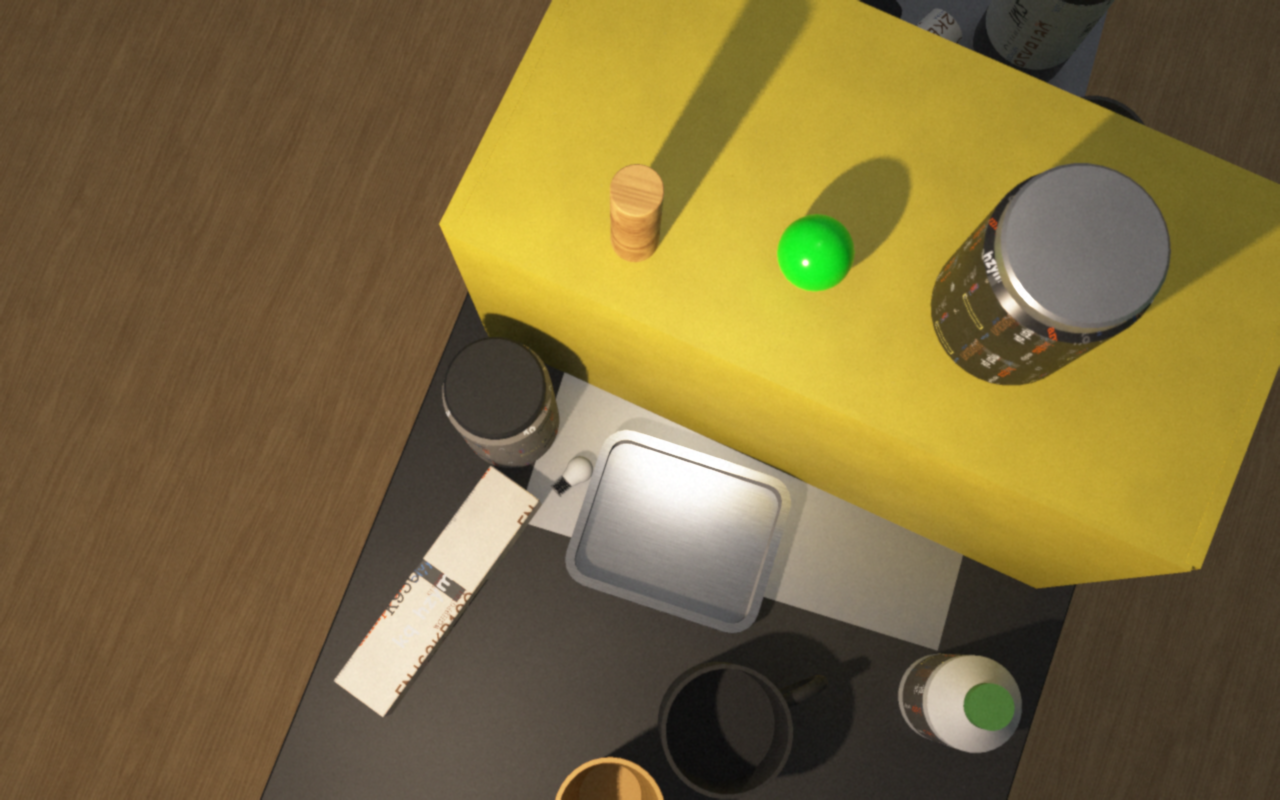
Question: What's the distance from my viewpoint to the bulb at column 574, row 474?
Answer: 103.6 centimeters

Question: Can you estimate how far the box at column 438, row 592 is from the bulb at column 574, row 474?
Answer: 13.3 centimeters

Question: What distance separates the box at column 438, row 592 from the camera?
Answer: 99.9 centimeters

